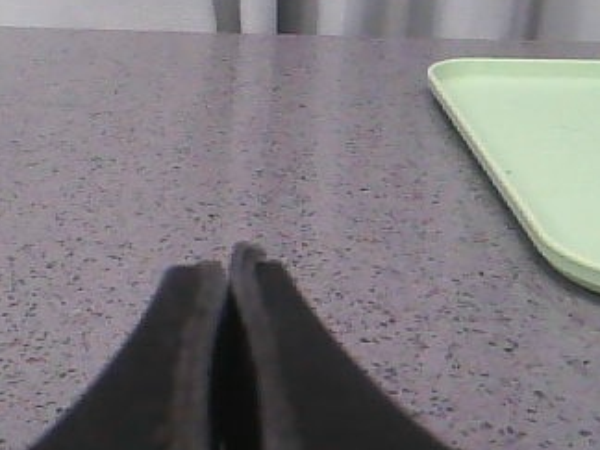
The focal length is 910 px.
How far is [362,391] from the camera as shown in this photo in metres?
0.088

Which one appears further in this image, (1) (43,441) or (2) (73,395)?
(2) (73,395)

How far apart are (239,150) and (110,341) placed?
169 millimetres

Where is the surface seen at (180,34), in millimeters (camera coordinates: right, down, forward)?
(-85, -136, 636)

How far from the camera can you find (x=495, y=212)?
39.0 centimetres

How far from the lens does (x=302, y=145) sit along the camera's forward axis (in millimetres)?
450

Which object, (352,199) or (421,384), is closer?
(421,384)

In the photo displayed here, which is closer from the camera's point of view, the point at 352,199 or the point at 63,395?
the point at 63,395

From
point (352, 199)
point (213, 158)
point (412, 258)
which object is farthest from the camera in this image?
point (213, 158)

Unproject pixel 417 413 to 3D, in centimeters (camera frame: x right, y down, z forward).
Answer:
(3.2, 5.2, 26.8)

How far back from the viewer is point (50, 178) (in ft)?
1.308

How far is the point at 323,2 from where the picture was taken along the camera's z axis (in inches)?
25.71

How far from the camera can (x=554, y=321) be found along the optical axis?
1.037ft

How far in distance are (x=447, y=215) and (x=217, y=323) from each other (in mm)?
287

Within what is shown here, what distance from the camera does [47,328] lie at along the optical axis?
0.963 ft

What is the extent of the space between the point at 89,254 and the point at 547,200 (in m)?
0.195

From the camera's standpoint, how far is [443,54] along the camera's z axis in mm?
615

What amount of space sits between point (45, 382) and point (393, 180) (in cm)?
19.9

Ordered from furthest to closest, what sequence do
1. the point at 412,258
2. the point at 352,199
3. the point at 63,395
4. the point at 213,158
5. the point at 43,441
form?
the point at 213,158
the point at 352,199
the point at 412,258
the point at 63,395
the point at 43,441

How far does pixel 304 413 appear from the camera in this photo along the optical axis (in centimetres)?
8.3

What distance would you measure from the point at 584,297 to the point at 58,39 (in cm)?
41.0

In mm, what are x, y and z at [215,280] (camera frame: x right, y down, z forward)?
(-11, 7, 114)
